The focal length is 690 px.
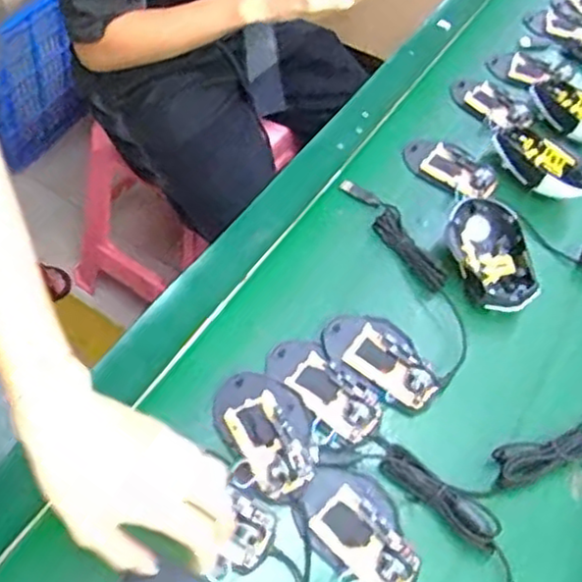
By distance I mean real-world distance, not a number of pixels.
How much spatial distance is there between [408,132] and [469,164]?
0.283 ft

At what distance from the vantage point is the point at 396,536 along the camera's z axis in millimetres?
541

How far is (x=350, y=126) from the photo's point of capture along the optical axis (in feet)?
2.656

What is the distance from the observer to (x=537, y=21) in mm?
982

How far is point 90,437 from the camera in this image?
0.429m

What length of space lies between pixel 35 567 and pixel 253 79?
31.47 inches

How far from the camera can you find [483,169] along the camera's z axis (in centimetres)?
76.5

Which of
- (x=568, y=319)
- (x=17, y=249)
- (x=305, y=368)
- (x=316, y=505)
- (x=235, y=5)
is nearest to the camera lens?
(x=17, y=249)

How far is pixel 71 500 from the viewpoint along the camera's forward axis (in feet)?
1.377

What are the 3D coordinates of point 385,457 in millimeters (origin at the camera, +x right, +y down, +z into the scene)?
(75, 134, 571)

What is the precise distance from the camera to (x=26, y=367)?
0.412m

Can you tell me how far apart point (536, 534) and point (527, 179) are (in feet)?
1.208

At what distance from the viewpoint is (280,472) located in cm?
54.3

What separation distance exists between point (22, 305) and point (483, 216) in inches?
19.13

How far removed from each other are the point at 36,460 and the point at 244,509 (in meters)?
0.171

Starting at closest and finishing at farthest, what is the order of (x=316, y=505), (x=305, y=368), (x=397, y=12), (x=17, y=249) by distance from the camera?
(x=17, y=249) → (x=316, y=505) → (x=305, y=368) → (x=397, y=12)

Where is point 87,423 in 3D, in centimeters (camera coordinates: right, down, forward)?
(-12.8, 8.3, 43.2)

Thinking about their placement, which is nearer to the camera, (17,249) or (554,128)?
(17,249)

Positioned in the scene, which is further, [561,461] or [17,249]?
[561,461]

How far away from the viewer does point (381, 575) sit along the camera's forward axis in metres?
0.524

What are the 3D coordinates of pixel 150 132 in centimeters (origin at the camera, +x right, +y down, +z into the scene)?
(-20.1, -22.8, 96.6)

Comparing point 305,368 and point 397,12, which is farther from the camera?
point 397,12

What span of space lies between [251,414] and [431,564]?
17.6 centimetres
